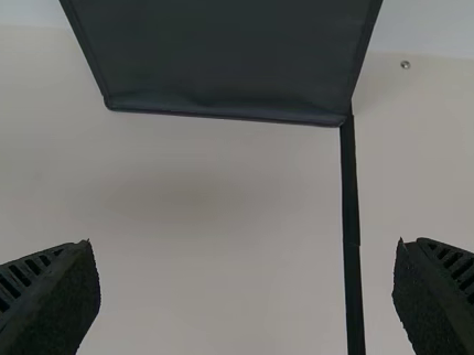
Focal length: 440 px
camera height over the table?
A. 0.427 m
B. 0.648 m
A.

